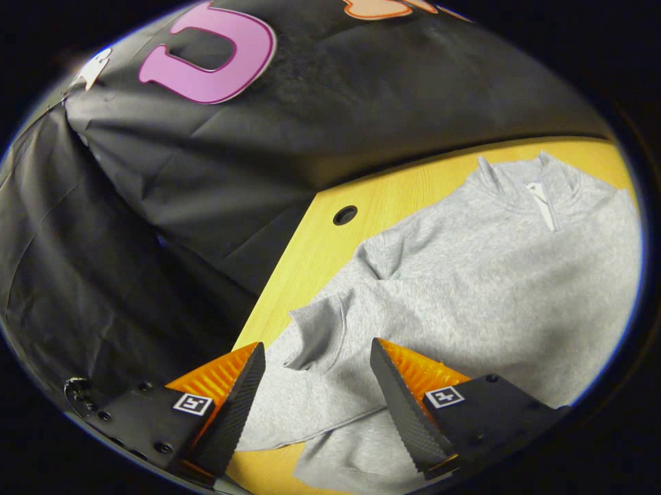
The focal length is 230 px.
what depth is the surface at (x=306, y=141) at
(A) 793 millimetres
(B) 390 millimetres
(B)
Taking the surface at (x=305, y=139) as the reference, how far behind it is the surface at (x=200, y=359) in depth?
(A) 128 millimetres
(B) 77 millimetres
(A)
Calculate the distance from the surface at (x=306, y=141) to the surface at (x=412, y=353).
(A) 226 millimetres
(B) 121 millimetres
(C) 64 millimetres
(D) 425 millimetres
(D)
What's the as-the-crow-flies distance from the surface at (x=200, y=359) to the surface at (x=332, y=122)?
(A) 781 millimetres
(B) 391 millimetres
(A)
